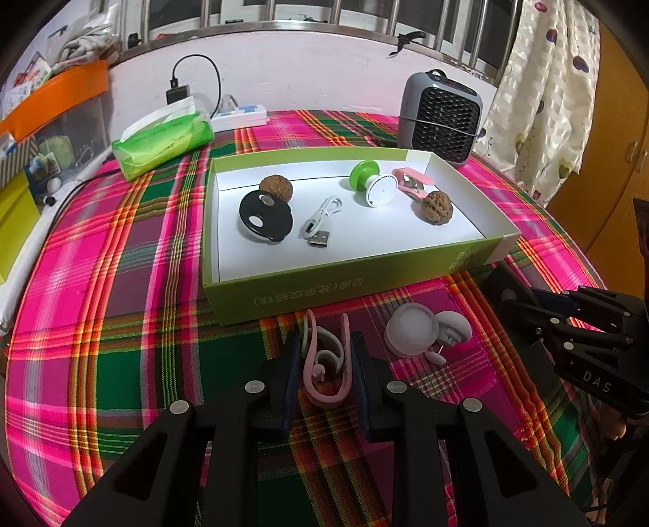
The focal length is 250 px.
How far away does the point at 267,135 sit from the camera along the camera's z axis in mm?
323

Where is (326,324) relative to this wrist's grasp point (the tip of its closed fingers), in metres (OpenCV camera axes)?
(0.002, -0.007, 0.007)

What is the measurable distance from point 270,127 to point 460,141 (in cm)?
29.3

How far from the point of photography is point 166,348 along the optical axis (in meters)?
0.115

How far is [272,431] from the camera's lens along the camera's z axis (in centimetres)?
6.2

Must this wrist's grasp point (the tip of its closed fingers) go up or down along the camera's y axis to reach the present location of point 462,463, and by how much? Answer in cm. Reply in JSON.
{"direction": "down", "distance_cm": 1.8}

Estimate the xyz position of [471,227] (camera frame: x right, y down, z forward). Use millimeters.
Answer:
(146, -48, 215)

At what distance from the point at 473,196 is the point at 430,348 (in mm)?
172

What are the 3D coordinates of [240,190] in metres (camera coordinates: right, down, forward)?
(-0.077, -0.078, 0.212)

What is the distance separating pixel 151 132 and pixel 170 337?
0.284 metres

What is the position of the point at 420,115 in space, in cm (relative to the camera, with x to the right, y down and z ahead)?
(12.0, -20.1, 25.0)

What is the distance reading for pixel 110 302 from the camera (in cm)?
12.6

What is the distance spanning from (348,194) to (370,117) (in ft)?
1.243

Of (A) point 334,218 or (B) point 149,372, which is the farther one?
(A) point 334,218

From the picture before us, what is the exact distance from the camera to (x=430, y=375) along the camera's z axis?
12.1 cm

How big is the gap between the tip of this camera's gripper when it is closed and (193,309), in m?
0.079

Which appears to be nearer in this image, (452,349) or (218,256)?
(452,349)

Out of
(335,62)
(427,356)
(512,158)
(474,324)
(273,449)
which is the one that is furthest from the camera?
(512,158)

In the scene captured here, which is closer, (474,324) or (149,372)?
(149,372)

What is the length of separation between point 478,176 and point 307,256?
1.108 ft

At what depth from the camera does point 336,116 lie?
43.4cm

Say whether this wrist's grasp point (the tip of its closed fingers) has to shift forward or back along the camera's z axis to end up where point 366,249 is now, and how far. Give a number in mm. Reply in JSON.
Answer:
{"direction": "forward", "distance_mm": 47}

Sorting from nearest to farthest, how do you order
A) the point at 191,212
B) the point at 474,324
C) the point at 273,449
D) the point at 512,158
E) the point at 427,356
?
the point at 273,449
the point at 427,356
the point at 474,324
the point at 191,212
the point at 512,158

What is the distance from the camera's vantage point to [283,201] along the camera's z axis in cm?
18.3

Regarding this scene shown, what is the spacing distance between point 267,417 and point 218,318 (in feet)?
0.228

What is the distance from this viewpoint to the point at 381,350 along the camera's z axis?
0.130 metres

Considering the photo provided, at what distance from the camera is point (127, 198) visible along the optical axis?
7.89 inches
